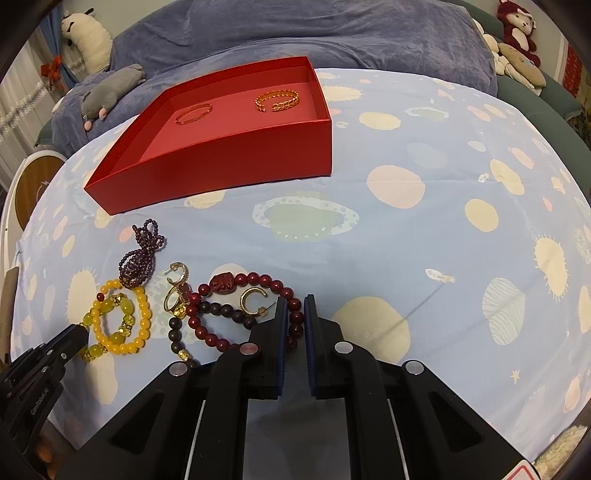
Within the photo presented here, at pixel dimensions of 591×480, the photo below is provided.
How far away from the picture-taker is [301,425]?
0.092 metres

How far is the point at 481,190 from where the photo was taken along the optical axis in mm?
152

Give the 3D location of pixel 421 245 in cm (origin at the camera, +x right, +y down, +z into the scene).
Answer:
(8.2, -0.2, 13.5)

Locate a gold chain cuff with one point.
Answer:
[277,101]

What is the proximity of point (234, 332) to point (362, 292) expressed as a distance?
77 millimetres

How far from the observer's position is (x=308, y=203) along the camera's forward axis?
16.3 centimetres

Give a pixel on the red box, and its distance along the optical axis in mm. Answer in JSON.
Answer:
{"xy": [229, 162], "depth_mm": 155}

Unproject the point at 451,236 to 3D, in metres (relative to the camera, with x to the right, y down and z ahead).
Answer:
(0.109, -0.009, 0.136)

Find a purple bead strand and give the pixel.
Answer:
(142, 254)

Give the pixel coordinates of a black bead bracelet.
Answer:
(177, 332)

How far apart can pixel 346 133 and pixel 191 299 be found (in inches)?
7.94

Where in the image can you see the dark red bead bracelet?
(255, 280)

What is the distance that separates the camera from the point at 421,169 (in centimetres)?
17.0

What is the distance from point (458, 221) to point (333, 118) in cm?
16.8

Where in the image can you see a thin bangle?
[194,112]

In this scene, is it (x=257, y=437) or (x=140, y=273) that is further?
(x=140, y=273)

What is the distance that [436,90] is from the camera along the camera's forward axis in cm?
26.8

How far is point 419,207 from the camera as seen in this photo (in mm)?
151

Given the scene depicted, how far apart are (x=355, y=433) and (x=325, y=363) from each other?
0.029 metres

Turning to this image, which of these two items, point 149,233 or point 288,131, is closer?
point 288,131

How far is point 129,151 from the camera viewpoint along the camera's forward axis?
21.5 centimetres

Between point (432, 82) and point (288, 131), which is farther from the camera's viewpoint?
point (432, 82)

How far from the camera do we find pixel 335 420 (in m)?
0.092
